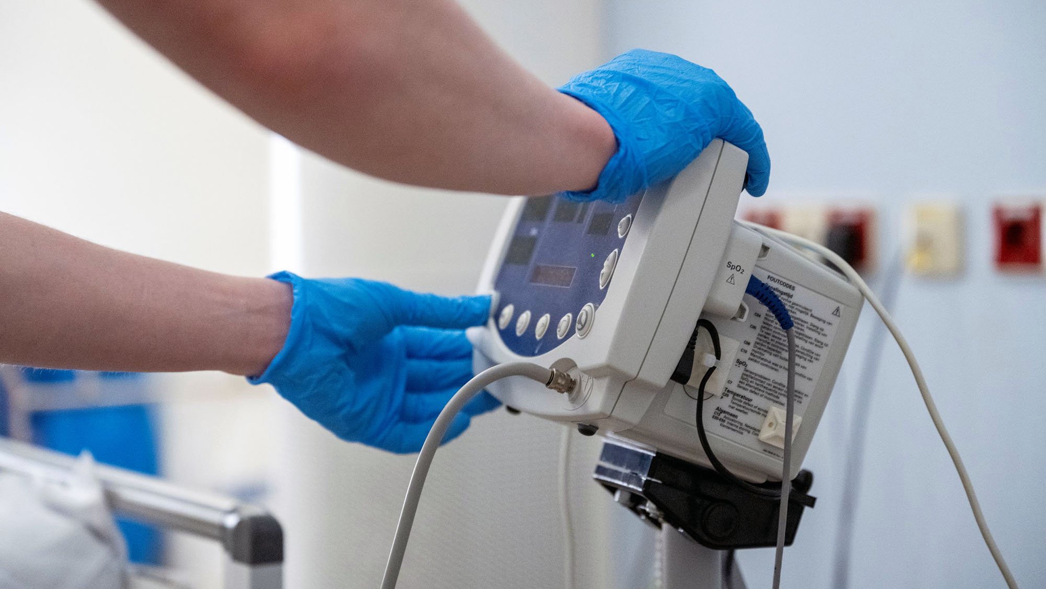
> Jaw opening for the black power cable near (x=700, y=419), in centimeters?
It measures about 0.4 centimeters.
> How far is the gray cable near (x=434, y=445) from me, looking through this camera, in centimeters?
Approximately 64.0 centimeters.
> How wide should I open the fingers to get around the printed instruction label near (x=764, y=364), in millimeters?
Somewhere near 78 millimeters.
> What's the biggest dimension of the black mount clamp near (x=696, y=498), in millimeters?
145 millimeters end to end.
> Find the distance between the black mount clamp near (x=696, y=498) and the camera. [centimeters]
Approximately 72.2 centimeters.
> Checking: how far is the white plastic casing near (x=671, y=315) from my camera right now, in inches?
25.3 inches.
